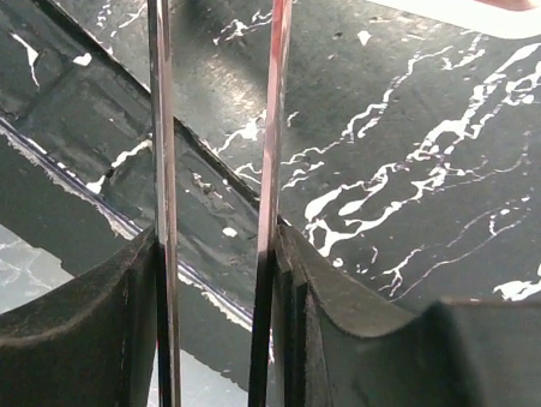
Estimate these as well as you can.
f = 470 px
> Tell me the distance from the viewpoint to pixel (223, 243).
Around 0.293 m
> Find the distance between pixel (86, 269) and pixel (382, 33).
Around 0.219 m
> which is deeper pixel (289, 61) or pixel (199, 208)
Pixel (199, 208)
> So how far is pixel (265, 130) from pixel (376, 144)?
Around 0.063 m
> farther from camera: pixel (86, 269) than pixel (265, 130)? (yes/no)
Yes
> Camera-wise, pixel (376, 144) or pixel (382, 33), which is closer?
Pixel (382, 33)
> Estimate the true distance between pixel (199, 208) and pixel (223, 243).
Around 0.029 m
